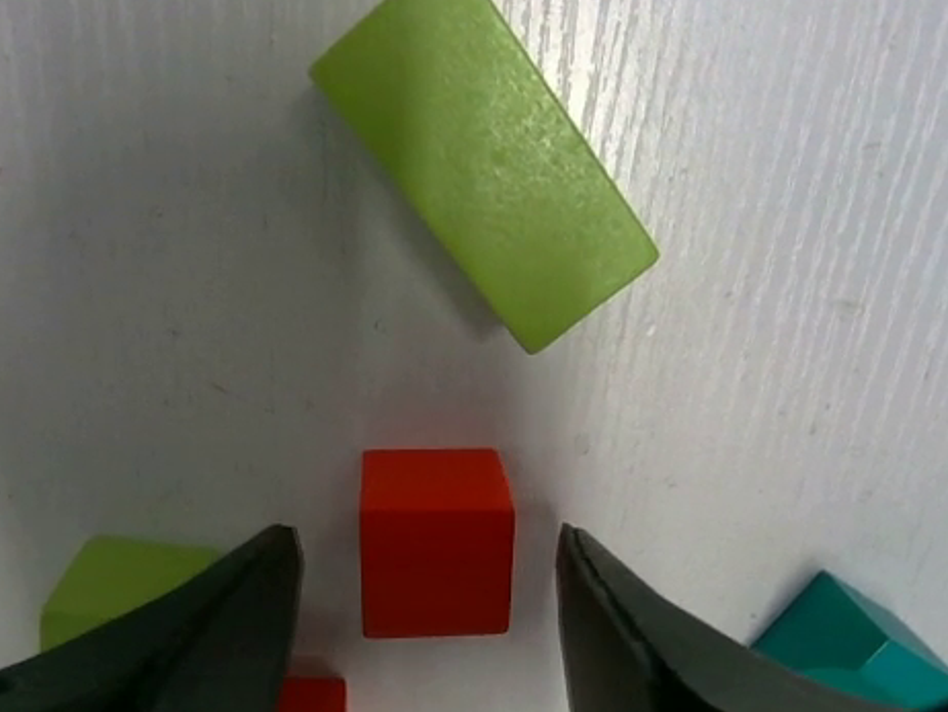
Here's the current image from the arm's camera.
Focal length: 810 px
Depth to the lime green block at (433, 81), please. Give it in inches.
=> 4.0 inches
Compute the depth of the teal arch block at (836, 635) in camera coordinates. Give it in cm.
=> 15.7 centimeters
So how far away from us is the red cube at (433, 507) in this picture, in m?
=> 0.128 meters
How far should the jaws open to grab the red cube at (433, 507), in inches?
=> 1.0 inches
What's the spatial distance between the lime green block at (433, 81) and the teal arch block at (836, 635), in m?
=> 0.126 meters
